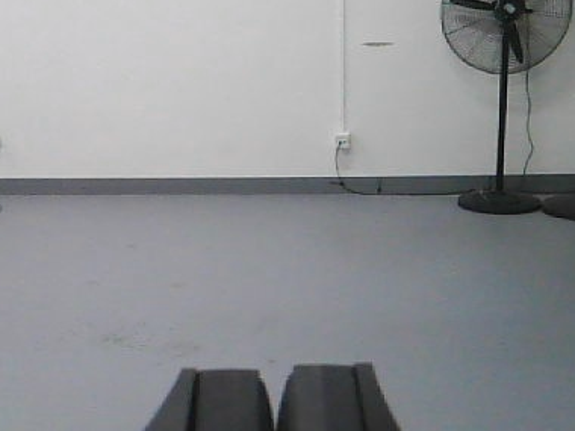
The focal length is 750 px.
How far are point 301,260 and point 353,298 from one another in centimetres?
45.3

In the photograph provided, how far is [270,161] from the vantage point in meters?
4.045

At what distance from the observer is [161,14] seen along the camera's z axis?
389.1 cm

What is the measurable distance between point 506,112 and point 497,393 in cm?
201.3

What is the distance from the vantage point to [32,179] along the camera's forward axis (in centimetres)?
421.9

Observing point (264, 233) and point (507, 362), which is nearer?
point (507, 362)

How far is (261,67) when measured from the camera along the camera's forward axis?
3.913 meters

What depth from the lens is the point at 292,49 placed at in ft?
12.699

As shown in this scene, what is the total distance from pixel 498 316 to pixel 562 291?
34.5 centimetres

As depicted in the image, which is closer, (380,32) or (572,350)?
(572,350)

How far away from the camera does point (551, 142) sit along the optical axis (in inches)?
150.48

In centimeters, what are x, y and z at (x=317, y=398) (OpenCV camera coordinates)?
(0.5, 2.9, 11.7)

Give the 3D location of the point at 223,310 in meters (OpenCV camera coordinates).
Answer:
(-0.219, 0.325, 2.529)

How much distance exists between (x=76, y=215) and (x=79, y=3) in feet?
3.680

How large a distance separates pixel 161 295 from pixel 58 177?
1.819 metres

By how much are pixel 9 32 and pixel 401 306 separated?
271.3cm

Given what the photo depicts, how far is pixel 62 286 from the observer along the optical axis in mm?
2788

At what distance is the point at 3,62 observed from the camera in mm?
4055

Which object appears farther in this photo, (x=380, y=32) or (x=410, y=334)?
(x=380, y=32)

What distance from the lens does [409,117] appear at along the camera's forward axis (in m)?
3.897

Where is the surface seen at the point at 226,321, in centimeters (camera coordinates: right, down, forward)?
(-20.1, 34.9, 244.2)
